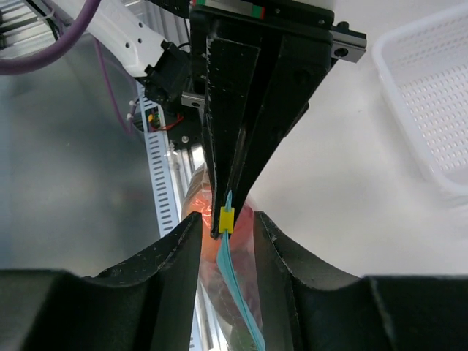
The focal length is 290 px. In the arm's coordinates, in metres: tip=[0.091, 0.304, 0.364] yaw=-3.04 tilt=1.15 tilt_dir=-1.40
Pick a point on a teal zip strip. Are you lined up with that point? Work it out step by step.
Teal zip strip: at (224, 262)
Going straight down, the gripper lands at: (231, 220)
Offset right in the picture ≈ -0.005 m
Offset up in the picture ≈ -0.023 m
Picture right, in the arm's axes = (cos(yaw), sin(yaw)) = (cos(-3.04), sin(-3.04)) = (-0.995, -0.101)
Picture up, in the arm's axes = (-sin(yaw), cos(yaw)) = (0.101, -0.995)
Move = offset right × picture right + offset up × picture up = -0.005 × (-0.995, -0.101) + (-0.023) × (0.101, -0.995) = (0.003, 0.023) m
Goal = tip + move = (0.091, 0.304) + (0.003, 0.023) = (0.094, 0.327) m
Length of the move = √(0.003² + 0.023²) = 0.023 m
Lined up (within 0.02 m)? 0.023 ≥ 0.02, so no
